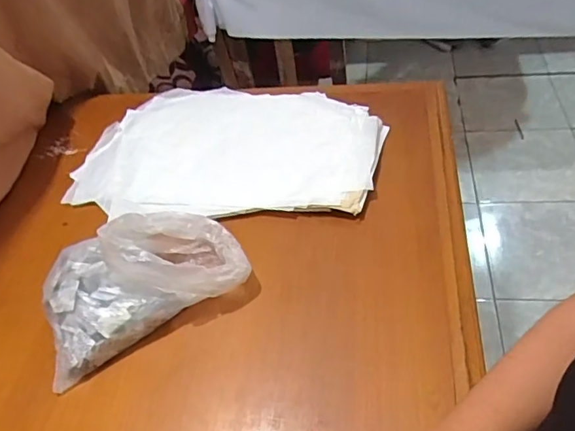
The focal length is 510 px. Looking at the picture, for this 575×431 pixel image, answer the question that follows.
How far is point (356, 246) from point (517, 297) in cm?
100.7

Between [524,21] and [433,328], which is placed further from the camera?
[524,21]

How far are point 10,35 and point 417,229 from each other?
30.77 inches

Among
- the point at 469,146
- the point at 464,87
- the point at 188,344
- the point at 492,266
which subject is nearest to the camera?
the point at 188,344

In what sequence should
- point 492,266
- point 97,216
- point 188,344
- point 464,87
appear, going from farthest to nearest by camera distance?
1. point 464,87
2. point 492,266
3. point 97,216
4. point 188,344

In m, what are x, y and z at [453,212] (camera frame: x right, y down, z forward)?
(0.242, -0.004, 0.738)

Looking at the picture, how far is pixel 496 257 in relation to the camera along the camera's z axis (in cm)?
160.7

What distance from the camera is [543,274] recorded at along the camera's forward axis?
154.9 centimetres

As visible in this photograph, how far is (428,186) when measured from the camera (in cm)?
76.8

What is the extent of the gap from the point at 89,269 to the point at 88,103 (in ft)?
1.818

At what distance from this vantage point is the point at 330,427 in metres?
0.564

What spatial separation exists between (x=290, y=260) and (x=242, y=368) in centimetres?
16.4

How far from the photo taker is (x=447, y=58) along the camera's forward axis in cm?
259.0

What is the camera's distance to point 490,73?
2.323 meters

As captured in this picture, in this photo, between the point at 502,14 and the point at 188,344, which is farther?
the point at 502,14

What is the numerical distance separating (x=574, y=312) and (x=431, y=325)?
0.251 metres

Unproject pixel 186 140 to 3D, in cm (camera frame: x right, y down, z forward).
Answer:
(-17.6, -13.1, 92.1)

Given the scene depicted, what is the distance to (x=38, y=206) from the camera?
90.9 cm

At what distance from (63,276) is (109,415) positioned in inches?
7.21

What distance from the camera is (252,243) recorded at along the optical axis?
73.7 centimetres

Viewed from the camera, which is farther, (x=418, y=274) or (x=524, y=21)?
(x=524, y=21)

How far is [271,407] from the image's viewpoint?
591 millimetres

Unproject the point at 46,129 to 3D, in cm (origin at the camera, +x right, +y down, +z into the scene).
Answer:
(-46.8, -16.7, 103.6)
